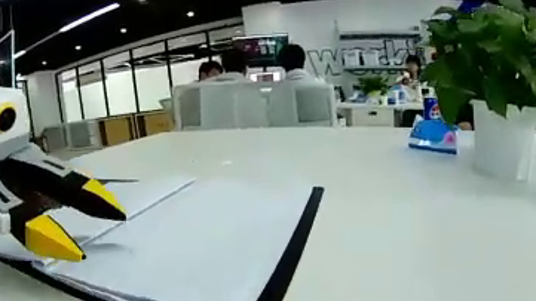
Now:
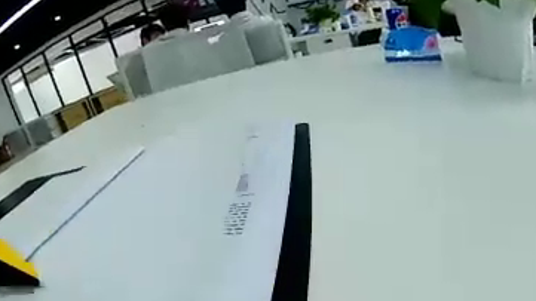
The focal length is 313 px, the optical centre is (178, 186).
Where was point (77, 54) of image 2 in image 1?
[134, 69]
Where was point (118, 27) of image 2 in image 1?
[178, 53]
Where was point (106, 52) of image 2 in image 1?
[161, 74]
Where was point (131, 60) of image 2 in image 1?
[187, 91]
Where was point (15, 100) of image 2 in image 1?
[63, 97]
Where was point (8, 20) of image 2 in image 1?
[76, 20]
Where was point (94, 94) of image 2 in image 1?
[141, 112]
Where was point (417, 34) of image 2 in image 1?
[441, 128]
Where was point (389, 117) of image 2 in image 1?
[386, 196]
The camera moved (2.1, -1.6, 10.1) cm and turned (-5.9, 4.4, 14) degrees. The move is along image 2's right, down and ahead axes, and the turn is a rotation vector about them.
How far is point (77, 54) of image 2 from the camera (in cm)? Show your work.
Match in image 1: (134, 69)
Lens distortion: too large to triangulate
Estimated depth ≈ 519.8 cm
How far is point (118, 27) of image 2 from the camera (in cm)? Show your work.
Match in image 1: (178, 53)
Lens distortion: too large to triangulate
Estimated depth ≈ 513.6 cm
